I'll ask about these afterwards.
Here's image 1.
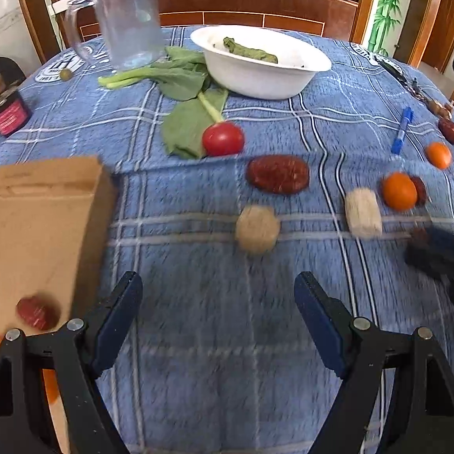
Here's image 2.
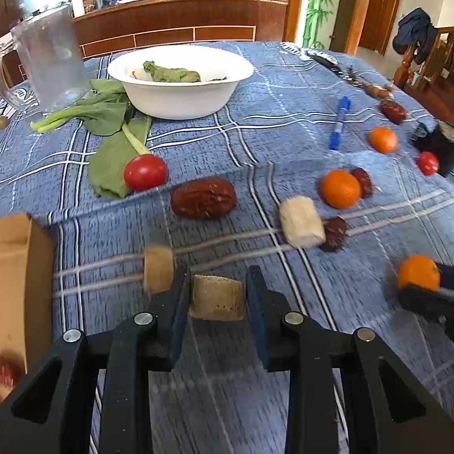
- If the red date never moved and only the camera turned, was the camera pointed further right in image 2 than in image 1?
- Yes
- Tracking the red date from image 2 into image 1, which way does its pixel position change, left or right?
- Right
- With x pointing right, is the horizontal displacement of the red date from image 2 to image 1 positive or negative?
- Positive
